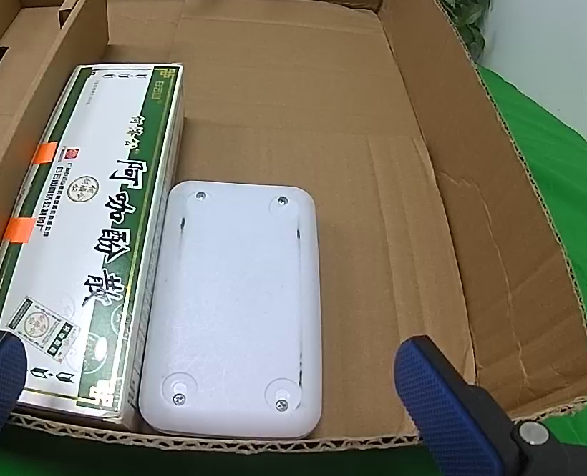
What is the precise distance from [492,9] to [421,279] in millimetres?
844

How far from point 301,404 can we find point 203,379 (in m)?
0.04

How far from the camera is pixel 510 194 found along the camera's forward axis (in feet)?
0.57

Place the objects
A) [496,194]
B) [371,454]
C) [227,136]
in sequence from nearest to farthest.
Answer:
1. [371,454]
2. [496,194]
3. [227,136]

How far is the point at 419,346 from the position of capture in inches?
4.18

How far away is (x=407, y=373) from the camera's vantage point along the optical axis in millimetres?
110

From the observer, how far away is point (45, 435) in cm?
13.7

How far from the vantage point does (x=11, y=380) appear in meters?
0.09

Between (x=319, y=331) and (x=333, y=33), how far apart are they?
0.24 m

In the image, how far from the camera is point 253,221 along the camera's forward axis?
0.18 m

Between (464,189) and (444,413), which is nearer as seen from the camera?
(444,413)

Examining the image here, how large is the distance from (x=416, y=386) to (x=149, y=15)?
0.32m

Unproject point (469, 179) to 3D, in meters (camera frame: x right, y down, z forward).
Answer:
(0.090, -0.028, 0.208)

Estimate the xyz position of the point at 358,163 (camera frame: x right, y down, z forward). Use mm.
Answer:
(36, -40, 237)

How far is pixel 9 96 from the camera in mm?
194

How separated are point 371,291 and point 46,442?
149 mm

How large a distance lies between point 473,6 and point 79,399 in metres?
0.94

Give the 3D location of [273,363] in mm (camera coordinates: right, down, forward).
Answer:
(-6, 44, 151)

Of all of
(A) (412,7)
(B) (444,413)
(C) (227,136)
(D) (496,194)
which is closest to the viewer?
(B) (444,413)

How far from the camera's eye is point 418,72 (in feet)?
0.88

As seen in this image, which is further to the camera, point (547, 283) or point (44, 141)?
point (44, 141)

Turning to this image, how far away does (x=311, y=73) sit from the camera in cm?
27.9

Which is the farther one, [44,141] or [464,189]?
[464,189]
